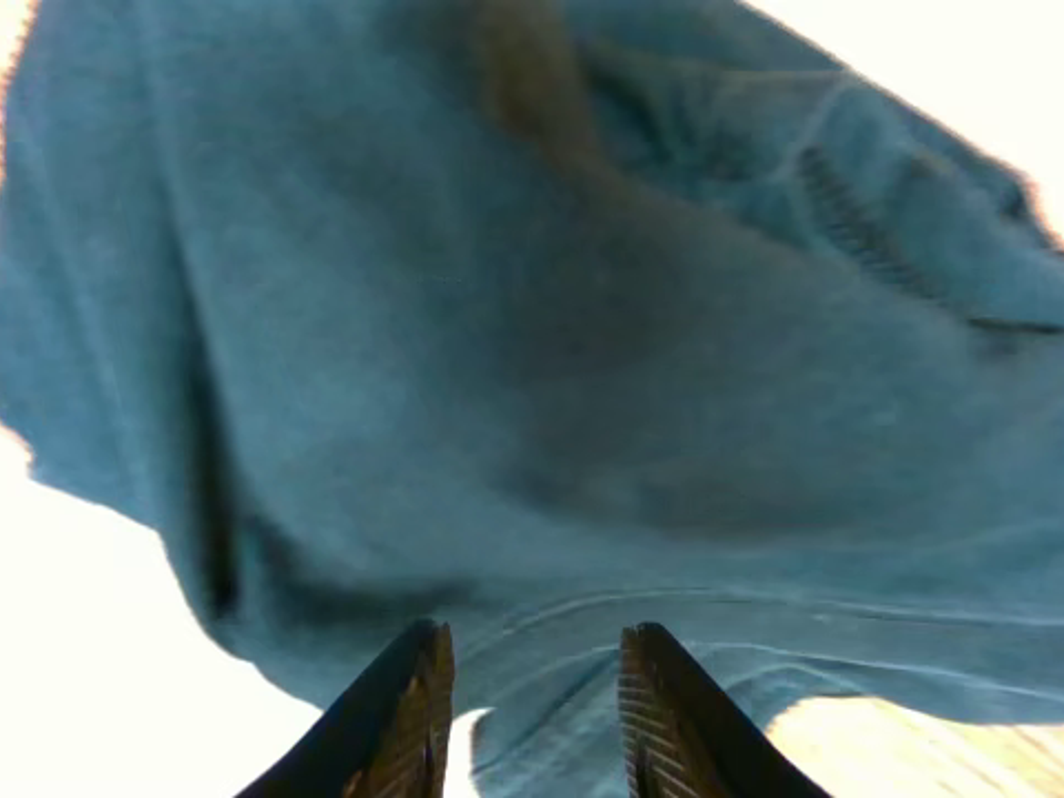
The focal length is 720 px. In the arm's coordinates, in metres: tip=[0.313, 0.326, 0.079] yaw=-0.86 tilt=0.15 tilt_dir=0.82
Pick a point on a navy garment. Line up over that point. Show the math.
Navy garment: at (550, 333)
Where the gripper would land: (539, 451)
Gap right in the picture: about 0.003 m
Gap up in the picture: about 0.028 m
Picture right, in the arm's axes = (cos(yaw), sin(yaw)) = (cos(-0.86), sin(-0.86)) = (0.652, -0.758)
Picture up, in the arm's axes = (-sin(yaw), cos(yaw)) = (0.758, 0.652)
Move = gap right * picture right + gap up * picture up = 0.003 * (0.652, -0.758) + 0.028 * (0.758, 0.652) = (0.023, 0.016) m
New position = tip + move = (0.313, 0.326) + (0.023, 0.016) = (0.336, 0.342) m
Distance to move = sqrt(0.023^2 + 0.016^2) = 0.028 m
Lined up before the move (within 0.02 m)? 0.028 >= 0.02, so no
